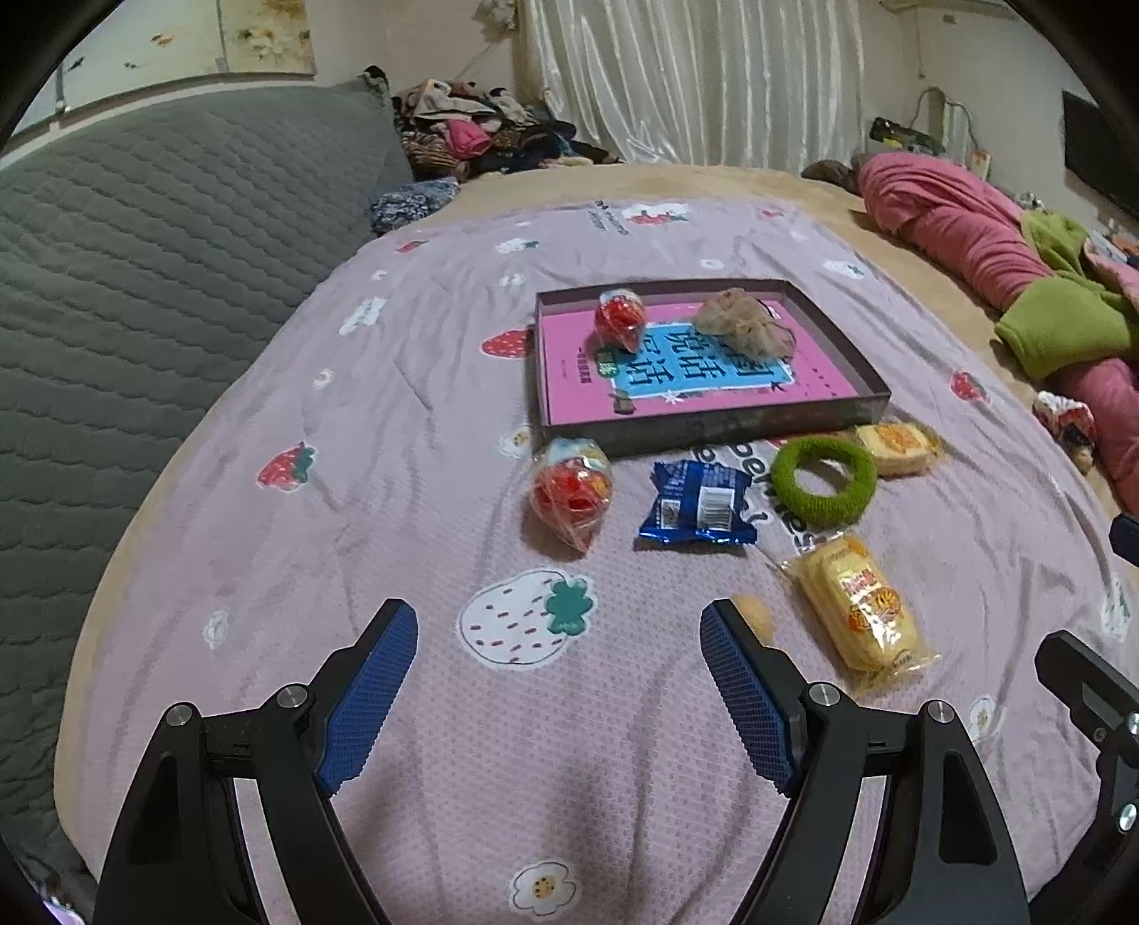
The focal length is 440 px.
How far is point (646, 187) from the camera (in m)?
0.951
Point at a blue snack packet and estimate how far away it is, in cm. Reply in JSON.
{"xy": [697, 505], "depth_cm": 25.5}
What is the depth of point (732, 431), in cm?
31.7
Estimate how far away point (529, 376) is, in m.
0.398
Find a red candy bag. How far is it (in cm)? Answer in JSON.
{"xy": [618, 319], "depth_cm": 37.7}
